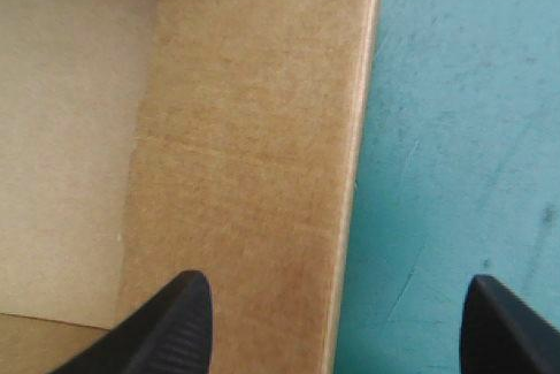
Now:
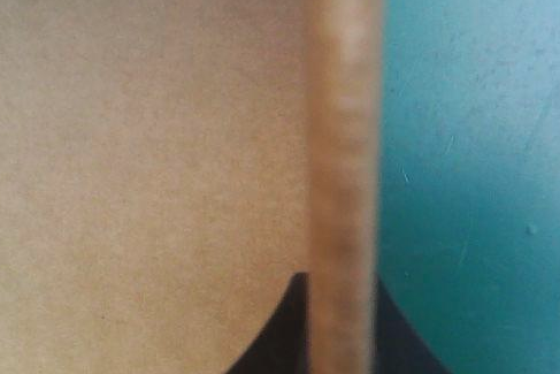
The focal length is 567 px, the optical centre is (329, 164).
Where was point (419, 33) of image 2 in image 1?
[394, 3]
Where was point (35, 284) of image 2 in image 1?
out of view
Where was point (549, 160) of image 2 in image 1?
[519, 188]
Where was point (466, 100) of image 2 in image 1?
[439, 100]
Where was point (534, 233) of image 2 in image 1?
[491, 266]
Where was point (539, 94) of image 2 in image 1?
[522, 111]
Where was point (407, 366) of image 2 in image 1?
on the gripper
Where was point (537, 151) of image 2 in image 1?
[509, 175]
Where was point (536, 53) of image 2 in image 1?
[526, 61]
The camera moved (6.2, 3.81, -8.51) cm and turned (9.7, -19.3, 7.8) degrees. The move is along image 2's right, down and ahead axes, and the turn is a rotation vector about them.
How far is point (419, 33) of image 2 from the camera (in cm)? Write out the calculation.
Match in image 1: (394, 3)
Lens distortion: small
Without the rotation = (394, 3) rotated by (-9.7, 19.3, -7.8) degrees = (579, 72)
Shift in x = 579 - 419 = 160 px
Pixels from centre = 579 - 329 = 250 px
Depth = (focal length * move right - pixels from centre * move ahead) / shift = (567 * 6.2 - 250 * (-8.51)) / 160 = (3515.4 - (-2127.5)) / 160 = 5642.9 / 160 = 35.3 cm
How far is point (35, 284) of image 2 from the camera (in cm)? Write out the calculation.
Match in image 1: out of view, so can't triangulate
Depth ~ 16.0 cm
